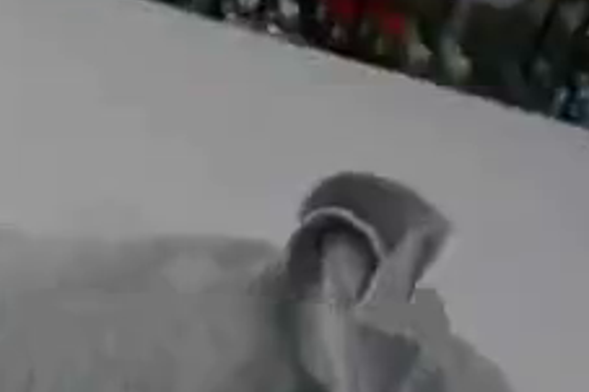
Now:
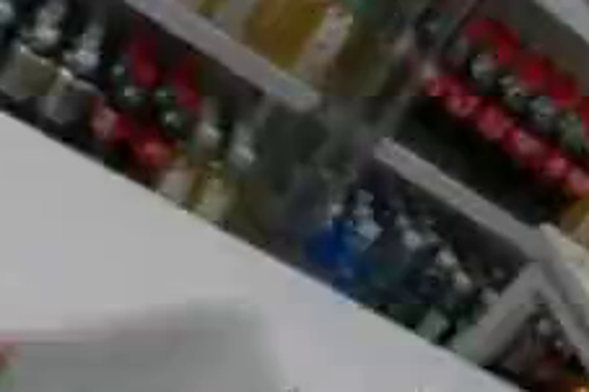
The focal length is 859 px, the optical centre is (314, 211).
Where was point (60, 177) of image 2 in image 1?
[358, 87]
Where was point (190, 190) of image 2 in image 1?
hidden
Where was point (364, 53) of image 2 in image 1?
out of view
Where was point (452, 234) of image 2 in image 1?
out of view
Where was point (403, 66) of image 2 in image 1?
out of view
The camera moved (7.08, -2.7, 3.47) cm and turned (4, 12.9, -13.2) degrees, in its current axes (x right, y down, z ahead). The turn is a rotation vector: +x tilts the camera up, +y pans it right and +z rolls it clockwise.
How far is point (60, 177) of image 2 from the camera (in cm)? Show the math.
In image 1: (358, 87)
Lens distortion: small
Without the rotation = (358, 87) rotated by (-4, -12.9, 13.2) degrees = (186, 137)
Disparity in x = 186 − 60 = 126 px
Pixels from centre = 186 − 314 = -128 px
Depth = (focal length × move right − pixels from centre × move ahead) ÷ disparity = (859 × 7.08 − (-128) × 3.47) ÷ 126 = (6081.72 − (-444.16)) ÷ 126 = 6525.88 ÷ 126 = 51.8 cm
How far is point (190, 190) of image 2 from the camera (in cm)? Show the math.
In image 1: hidden, so can't triangulate
Depth by eye ≈ 140.9 cm
